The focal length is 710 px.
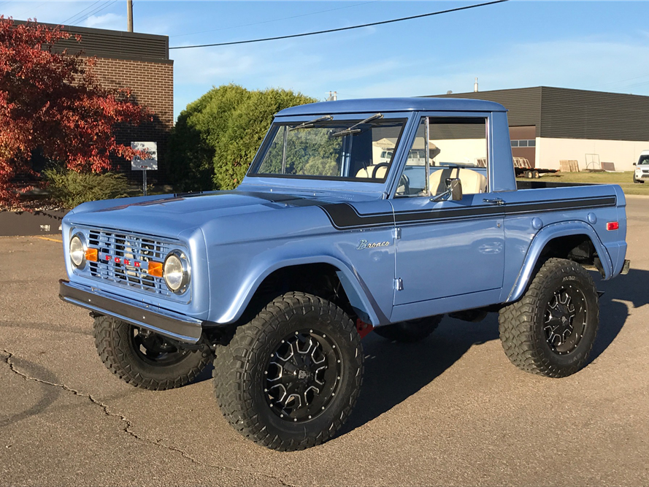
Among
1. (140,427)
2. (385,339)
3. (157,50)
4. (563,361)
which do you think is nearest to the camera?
(140,427)

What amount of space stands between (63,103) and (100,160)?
148 cm

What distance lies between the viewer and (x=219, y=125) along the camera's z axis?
19533 millimetres

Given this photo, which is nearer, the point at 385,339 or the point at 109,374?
the point at 109,374

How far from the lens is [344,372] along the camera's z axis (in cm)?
446

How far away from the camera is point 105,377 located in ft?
18.7

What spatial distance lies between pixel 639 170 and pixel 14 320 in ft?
131

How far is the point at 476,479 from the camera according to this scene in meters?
3.92

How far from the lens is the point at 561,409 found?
197 inches

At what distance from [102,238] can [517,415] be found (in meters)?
3.04

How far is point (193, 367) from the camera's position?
5482 mm

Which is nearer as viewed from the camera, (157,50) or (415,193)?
(415,193)

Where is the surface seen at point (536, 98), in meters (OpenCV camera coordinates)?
(16.09, -10.99, 53.69)

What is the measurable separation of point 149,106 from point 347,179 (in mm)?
18068

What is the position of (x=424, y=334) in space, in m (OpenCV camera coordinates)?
(0.96, 0.88, 6.81)

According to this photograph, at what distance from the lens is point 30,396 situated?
5.23m

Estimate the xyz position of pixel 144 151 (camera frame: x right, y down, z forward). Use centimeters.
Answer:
(-419, -214, 1658)

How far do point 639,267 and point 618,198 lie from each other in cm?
579

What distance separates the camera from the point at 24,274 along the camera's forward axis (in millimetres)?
10234

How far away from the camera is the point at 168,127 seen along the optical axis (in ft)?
73.9

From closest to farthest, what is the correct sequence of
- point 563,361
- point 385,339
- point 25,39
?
1. point 563,361
2. point 385,339
3. point 25,39

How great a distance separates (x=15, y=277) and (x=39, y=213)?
217 inches

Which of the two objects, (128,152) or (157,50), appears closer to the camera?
(128,152)
